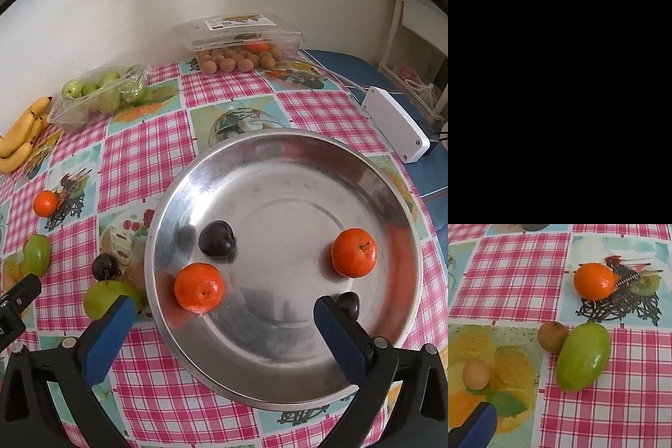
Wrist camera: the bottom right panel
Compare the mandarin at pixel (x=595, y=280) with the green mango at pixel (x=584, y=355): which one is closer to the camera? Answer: green mango
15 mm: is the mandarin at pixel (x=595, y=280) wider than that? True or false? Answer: True.
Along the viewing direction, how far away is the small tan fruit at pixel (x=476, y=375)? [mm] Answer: 164
